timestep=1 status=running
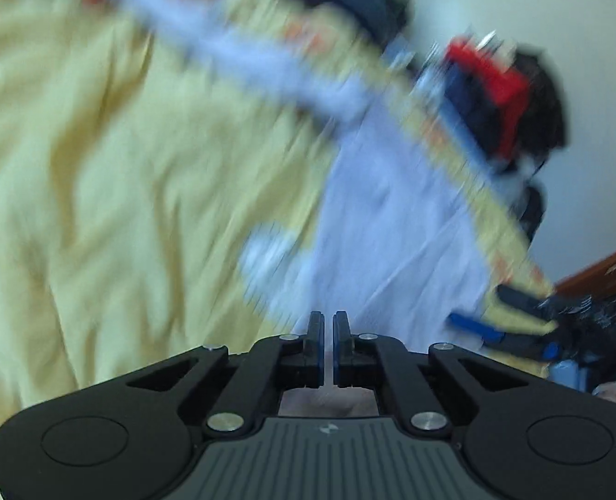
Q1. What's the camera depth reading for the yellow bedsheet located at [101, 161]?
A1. 0.157 m.

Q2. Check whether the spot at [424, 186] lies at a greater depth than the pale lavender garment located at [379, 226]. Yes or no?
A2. yes

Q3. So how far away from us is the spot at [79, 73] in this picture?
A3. Close to 0.162 m.

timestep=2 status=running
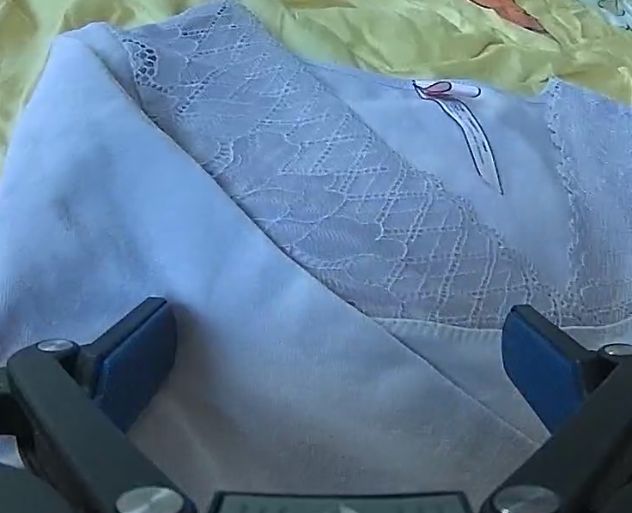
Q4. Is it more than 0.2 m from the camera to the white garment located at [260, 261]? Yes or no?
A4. no

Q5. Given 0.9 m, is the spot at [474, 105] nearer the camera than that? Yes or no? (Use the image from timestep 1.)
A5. no

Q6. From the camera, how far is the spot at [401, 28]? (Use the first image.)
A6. Maybe 2.187 m.

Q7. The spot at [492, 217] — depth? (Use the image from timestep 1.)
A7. Roughly 0.715 m.

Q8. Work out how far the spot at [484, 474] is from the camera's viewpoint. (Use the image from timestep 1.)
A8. 0.043 m from the camera.

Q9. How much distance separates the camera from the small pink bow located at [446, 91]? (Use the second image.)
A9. It's 0.261 m away.

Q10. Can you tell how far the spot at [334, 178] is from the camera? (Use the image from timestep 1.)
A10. Somewhere near 0.304 m.

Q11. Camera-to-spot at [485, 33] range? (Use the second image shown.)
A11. 0.324 m, roughly.

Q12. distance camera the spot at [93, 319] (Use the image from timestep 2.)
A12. Around 0.141 m.

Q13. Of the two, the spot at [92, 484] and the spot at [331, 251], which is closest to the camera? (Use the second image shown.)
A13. The spot at [92, 484] sits closer.

